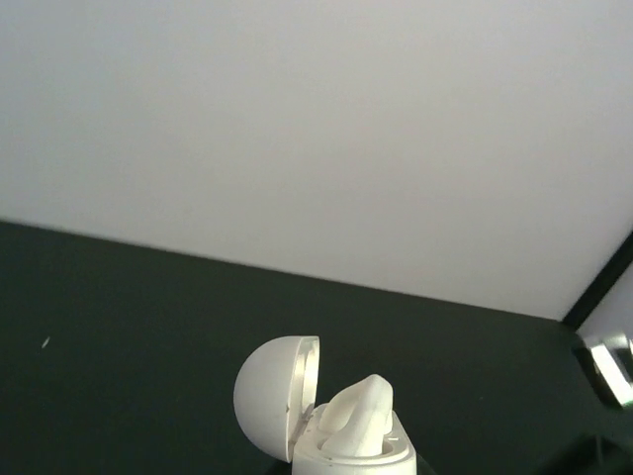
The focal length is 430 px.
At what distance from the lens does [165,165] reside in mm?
572

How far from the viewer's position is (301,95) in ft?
1.829

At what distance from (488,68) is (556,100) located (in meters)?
0.138

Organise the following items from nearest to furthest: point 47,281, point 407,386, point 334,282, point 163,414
point 163,414
point 47,281
point 407,386
point 334,282

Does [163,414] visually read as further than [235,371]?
No

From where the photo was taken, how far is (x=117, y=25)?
0.482 meters

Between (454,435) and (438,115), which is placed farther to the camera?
(438,115)

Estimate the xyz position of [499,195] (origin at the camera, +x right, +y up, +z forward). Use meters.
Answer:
(0.311, 0.071, 0.705)

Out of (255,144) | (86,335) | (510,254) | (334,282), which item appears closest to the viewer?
(86,335)

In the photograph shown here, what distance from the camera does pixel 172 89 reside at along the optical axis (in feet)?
1.727

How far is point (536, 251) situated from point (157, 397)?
0.698m

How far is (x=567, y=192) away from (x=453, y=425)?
0.474m

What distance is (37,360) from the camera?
39.9 cm

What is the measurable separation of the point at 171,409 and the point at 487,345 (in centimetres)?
50.3

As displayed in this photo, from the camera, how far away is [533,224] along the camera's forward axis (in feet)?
2.470

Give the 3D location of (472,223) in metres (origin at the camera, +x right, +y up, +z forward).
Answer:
(0.269, 0.025, 0.723)

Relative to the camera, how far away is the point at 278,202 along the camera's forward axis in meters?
0.630

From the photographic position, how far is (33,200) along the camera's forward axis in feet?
1.854

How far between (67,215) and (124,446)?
342 mm

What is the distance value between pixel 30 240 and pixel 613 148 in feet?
2.891

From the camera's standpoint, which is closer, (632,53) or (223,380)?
(223,380)

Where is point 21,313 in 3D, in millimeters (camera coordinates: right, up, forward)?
(-285, -74, 438)

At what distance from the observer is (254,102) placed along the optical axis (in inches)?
21.69
